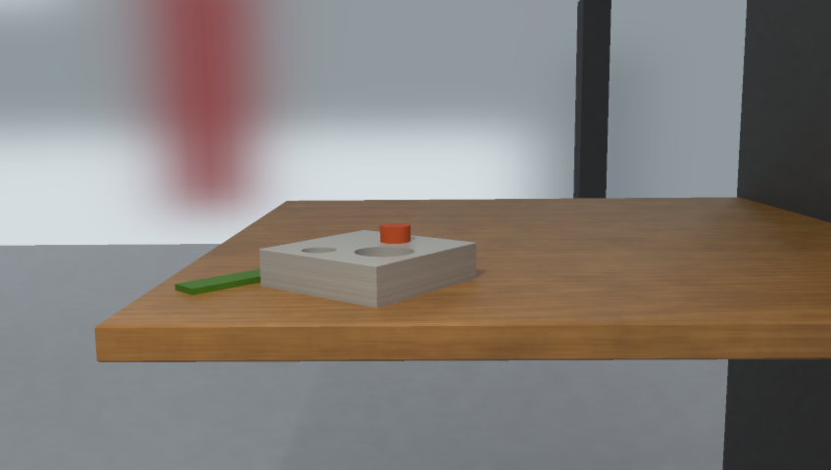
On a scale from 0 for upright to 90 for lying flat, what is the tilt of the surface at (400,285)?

0 deg

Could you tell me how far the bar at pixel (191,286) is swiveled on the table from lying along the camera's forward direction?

44 deg

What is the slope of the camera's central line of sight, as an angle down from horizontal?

9 deg

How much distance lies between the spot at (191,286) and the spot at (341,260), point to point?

15 centimeters

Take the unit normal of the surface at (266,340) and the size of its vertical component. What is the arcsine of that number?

0 deg

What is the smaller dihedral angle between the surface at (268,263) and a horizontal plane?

90 deg

